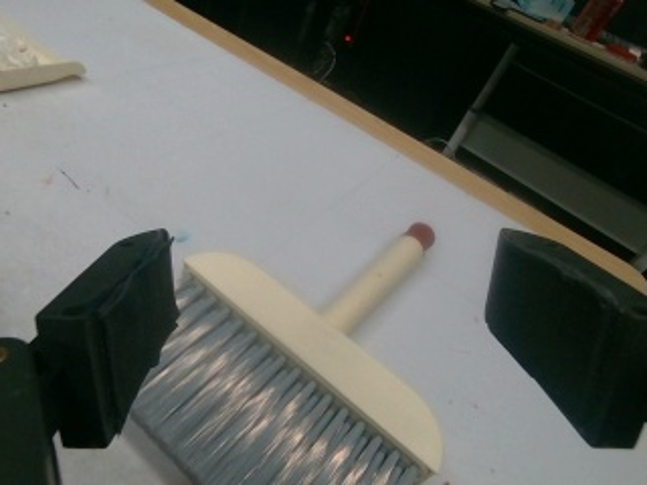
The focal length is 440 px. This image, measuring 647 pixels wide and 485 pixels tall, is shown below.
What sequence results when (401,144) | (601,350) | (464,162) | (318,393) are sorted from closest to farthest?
(601,350) < (318,393) < (401,144) < (464,162)

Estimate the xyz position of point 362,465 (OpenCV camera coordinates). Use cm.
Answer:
(1.7, 9.7, 19.2)

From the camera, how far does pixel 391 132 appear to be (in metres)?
0.55

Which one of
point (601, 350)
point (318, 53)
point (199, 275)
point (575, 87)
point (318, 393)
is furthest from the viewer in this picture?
point (318, 53)

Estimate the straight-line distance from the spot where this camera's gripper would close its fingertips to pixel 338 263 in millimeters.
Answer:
196

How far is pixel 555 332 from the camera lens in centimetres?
8.2

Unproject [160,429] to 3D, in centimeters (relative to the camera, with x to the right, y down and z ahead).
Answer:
(-6.7, 7.7, 17.6)

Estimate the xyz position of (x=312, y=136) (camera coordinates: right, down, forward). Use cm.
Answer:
(-1.1, -10.4, 43.2)

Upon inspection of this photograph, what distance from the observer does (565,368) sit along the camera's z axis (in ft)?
0.26

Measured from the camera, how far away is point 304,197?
35.4cm

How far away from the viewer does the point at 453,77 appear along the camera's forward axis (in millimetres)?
1679

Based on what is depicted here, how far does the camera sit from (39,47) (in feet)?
1.24

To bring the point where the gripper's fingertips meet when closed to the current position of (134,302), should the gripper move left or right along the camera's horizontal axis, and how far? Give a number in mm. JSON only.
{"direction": "left", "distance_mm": 35}

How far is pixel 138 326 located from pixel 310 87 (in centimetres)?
53.8

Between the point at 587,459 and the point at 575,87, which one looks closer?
the point at 587,459

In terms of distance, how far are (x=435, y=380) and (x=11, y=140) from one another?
318mm

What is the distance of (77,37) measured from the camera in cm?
42.6

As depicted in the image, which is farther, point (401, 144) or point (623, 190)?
point (623, 190)

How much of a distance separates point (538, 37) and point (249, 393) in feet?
3.54

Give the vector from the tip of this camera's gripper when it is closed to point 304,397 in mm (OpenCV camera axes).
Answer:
(-11, 66, 93)

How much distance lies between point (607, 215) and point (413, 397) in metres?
1.60

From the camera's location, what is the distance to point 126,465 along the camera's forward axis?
0.17 m

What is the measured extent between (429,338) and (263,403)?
0.13m

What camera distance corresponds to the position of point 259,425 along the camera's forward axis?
0.19 m

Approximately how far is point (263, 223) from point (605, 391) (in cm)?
26.0

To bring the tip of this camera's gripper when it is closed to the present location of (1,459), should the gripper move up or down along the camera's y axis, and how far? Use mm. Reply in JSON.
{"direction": "down", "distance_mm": 17}

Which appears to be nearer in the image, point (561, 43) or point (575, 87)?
point (561, 43)
